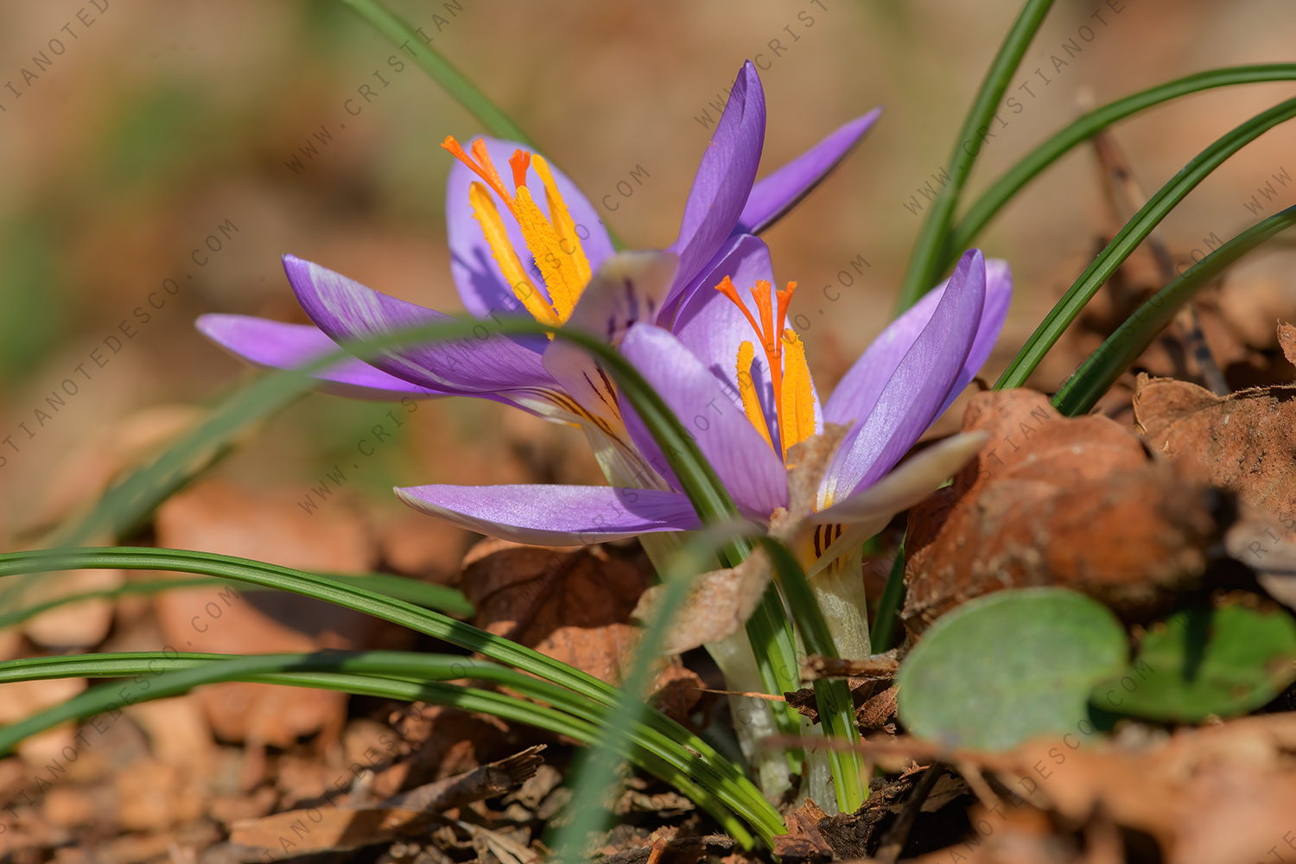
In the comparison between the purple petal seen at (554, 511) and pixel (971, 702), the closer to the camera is pixel (971, 702).
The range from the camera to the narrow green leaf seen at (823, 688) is 11.4cm.
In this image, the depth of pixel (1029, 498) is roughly 10.1cm.
